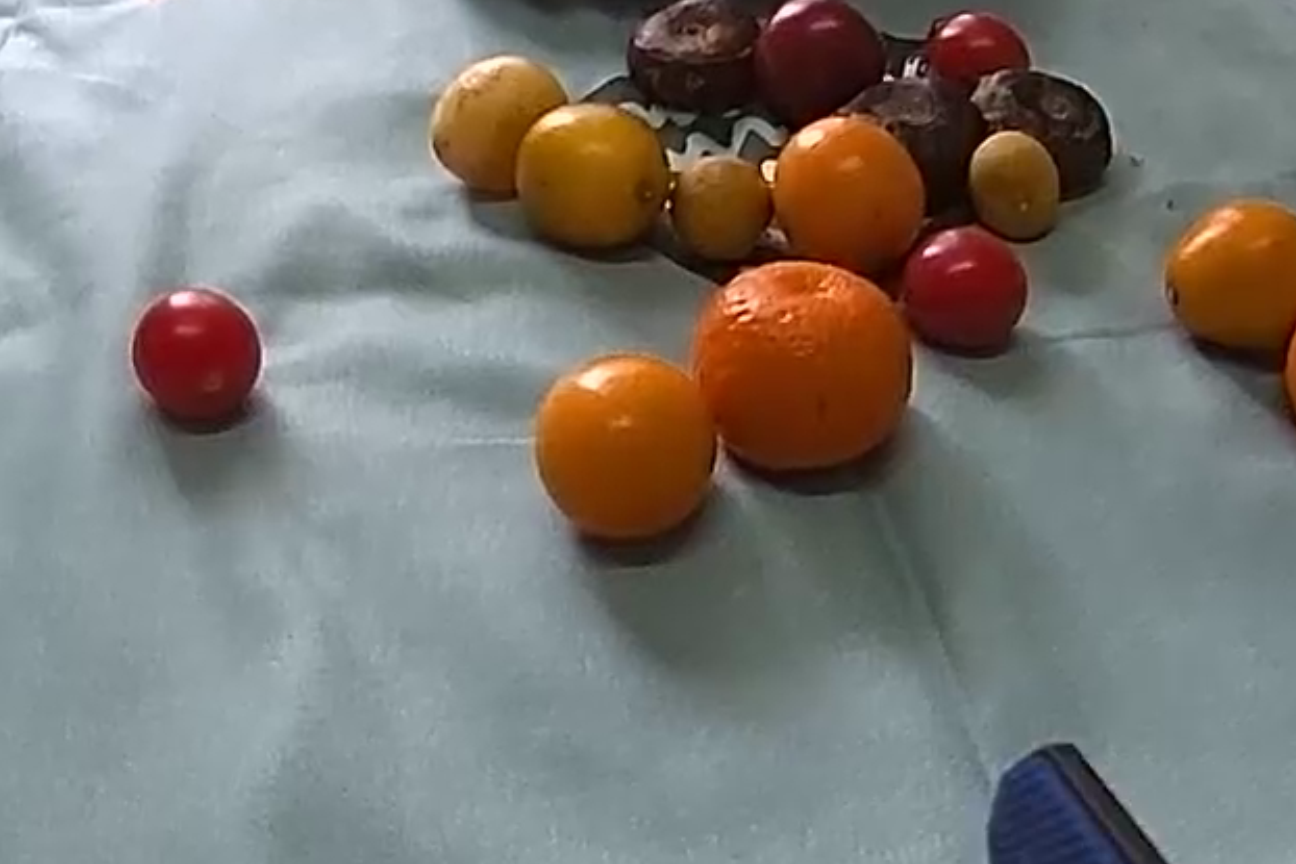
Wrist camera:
The red fruit at (192, 350) is approximately 1.2 inches in width.
